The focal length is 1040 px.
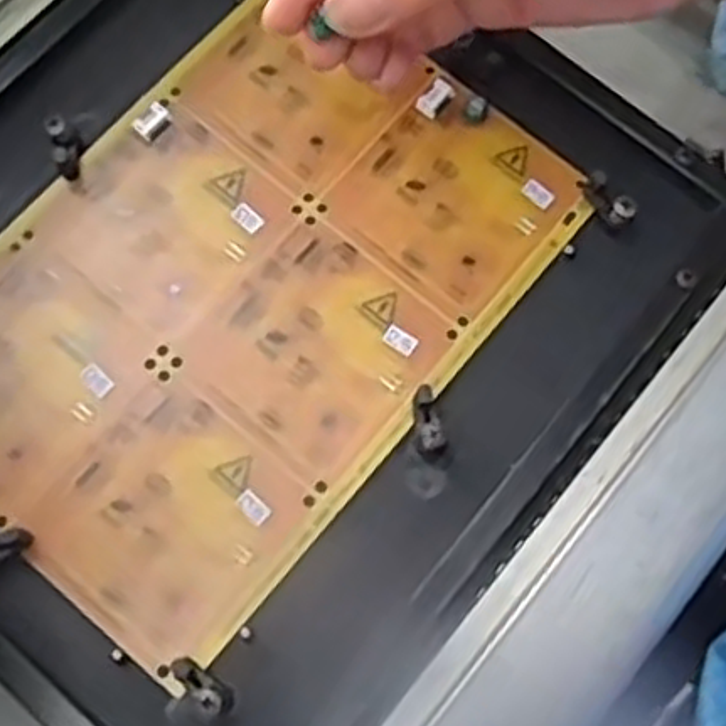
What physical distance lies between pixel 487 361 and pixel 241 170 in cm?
10.5

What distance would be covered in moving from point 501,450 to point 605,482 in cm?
3.3

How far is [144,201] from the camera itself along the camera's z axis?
0.349 meters

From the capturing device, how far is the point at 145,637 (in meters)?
0.311

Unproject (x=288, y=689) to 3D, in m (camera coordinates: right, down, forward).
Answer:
(-0.022, 0.095, 0.308)

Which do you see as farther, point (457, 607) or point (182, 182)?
point (182, 182)

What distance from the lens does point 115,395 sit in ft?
1.082

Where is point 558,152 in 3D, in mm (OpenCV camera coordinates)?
(68, -73, 359)

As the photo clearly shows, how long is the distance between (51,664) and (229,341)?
0.110 meters

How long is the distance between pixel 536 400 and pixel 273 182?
4.49 inches

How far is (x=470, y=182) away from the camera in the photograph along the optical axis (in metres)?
0.353

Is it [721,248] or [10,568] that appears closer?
[10,568]

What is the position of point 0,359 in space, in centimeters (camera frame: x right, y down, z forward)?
(-11.5, -0.1, 33.1)

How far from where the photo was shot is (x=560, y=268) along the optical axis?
34.8 cm

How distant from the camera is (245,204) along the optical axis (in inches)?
13.69

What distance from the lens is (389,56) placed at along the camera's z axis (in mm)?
322

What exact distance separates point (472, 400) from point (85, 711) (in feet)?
0.487

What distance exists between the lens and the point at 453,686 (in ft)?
0.997

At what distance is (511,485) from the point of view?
328 millimetres

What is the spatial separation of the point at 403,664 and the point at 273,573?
0.047 metres

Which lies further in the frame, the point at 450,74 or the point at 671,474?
the point at 450,74
